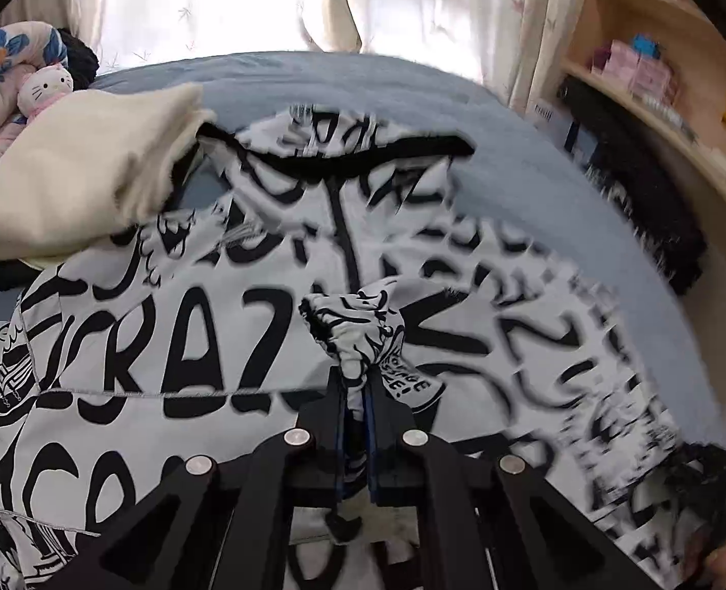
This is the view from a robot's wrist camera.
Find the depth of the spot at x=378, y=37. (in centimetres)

~84.5 cm

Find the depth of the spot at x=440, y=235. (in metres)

~0.304 m

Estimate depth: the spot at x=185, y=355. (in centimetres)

~19.5 cm

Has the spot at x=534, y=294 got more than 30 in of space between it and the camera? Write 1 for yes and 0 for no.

0

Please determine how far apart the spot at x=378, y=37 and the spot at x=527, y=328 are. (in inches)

~44.0 in

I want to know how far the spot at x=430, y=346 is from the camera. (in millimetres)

~232 mm

